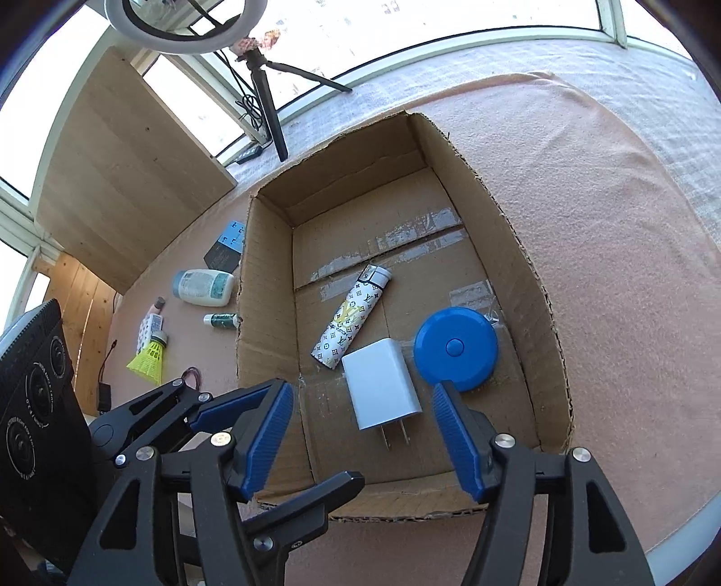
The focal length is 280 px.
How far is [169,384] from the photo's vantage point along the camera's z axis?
0.135 m

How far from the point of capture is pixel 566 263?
0.152 metres

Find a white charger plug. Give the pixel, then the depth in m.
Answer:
(381,389), 0.151 m

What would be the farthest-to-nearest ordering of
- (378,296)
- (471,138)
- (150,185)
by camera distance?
(150,185) > (471,138) > (378,296)

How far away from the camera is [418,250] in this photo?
20.3 centimetres

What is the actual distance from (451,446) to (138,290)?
73.6 cm

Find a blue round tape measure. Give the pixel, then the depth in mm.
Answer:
(455, 349), 149 mm

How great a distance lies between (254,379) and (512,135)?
31.2 cm

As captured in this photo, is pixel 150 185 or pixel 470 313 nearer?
pixel 470 313

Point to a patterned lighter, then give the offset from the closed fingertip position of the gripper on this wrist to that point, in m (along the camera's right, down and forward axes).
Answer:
[349,317], offset (-0.010, -0.033, 0.067)

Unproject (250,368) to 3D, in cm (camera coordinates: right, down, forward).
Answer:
(-7.3, 3.6, 17.0)

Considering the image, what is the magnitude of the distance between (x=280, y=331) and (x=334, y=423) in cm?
8.2

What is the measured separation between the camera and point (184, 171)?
1.213ft

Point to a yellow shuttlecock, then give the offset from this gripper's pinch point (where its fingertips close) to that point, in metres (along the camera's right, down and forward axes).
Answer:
(148, 358), offset (-0.303, 0.027, 0.176)

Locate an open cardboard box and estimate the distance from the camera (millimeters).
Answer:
[495,252], 144 millimeters

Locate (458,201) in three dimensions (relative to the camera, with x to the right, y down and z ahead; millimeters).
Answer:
(72, -83, 187)

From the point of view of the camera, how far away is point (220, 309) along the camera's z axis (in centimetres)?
30.1

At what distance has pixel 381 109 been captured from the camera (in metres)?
0.315

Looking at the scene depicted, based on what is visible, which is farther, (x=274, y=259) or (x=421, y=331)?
(x=274, y=259)

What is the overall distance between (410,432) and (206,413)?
0.390 feet

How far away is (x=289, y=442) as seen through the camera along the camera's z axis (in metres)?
0.173

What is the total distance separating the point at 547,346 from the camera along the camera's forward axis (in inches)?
3.99
